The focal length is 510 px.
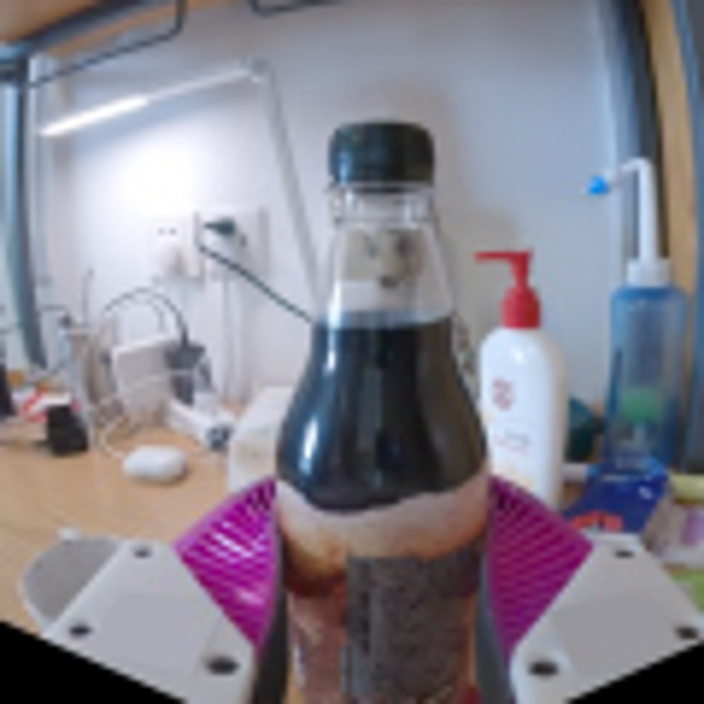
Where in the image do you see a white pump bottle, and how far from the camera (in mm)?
(519, 396), 331 mm

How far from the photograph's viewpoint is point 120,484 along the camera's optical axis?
0.453 metres

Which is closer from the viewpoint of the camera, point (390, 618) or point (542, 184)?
point (390, 618)

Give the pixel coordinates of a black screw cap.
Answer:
(384, 155)

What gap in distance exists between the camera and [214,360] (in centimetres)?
67.0

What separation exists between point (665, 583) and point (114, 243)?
2.441ft

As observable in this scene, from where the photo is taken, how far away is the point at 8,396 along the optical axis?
0.586 metres

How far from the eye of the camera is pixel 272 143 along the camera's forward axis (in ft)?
1.896

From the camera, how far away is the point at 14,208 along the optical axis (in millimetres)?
668

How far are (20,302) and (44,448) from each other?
31.4 centimetres

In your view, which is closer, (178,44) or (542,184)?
(542,184)

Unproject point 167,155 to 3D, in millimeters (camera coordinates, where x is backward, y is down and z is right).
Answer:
(-616, -252, -251)

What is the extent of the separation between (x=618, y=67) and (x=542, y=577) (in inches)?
21.12

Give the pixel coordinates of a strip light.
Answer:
[120,102]

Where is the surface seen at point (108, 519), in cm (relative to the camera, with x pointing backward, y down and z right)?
(-39.1, 15.2, -20.9)

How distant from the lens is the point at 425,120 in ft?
1.736

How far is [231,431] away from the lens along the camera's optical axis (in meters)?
0.506

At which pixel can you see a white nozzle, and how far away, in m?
(648,231), 0.346 m

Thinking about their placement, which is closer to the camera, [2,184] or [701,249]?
[701,249]

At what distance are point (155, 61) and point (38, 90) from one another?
26.4 cm

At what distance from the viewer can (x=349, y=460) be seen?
0.100 meters
